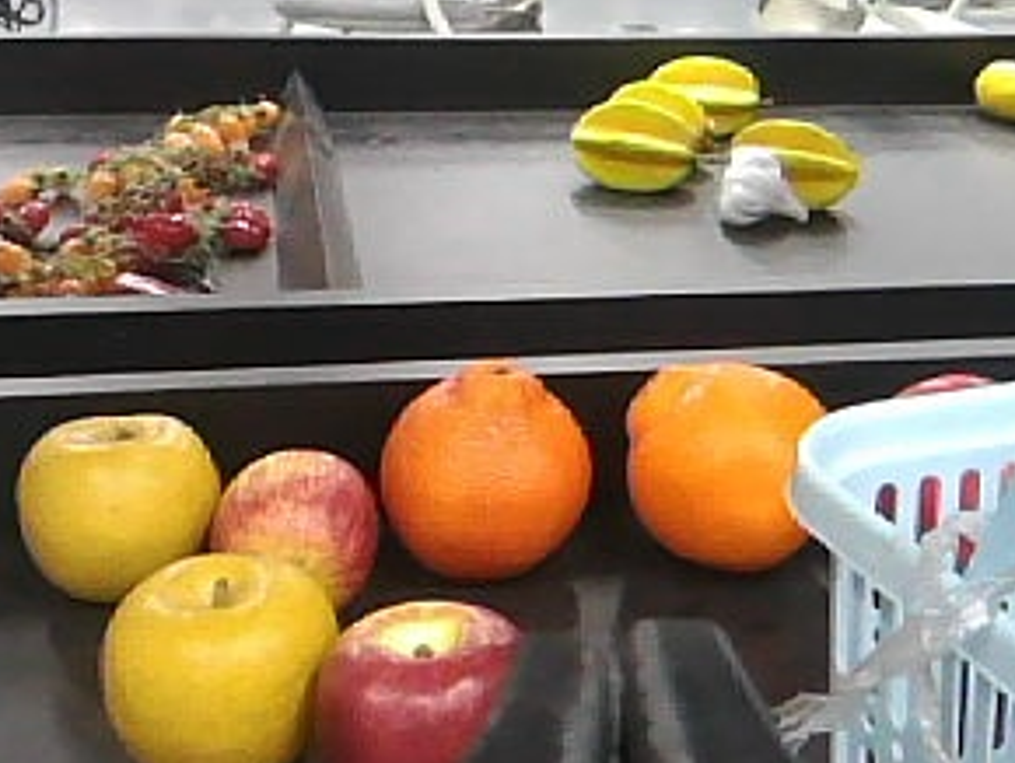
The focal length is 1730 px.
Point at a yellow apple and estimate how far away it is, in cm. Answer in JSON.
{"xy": [117, 491], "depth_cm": 71.0}
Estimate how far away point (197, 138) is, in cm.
136.1
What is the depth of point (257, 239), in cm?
119.9
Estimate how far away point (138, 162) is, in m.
1.28
